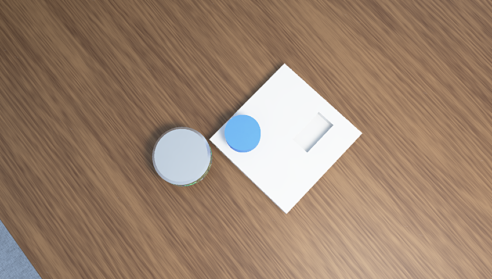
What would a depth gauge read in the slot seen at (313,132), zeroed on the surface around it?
1.3cm
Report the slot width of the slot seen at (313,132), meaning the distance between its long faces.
3.0cm
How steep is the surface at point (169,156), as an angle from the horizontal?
0 deg
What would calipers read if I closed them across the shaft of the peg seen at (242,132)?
5.3cm
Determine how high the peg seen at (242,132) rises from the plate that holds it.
2.1cm
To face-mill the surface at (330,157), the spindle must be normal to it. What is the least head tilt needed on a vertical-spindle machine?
0 deg
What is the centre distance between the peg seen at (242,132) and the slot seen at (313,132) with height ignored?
10.4cm
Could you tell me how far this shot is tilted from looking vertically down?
11 deg
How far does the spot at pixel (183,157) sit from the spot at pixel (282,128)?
15.2cm
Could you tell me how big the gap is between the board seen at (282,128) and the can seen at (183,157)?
0.4cm
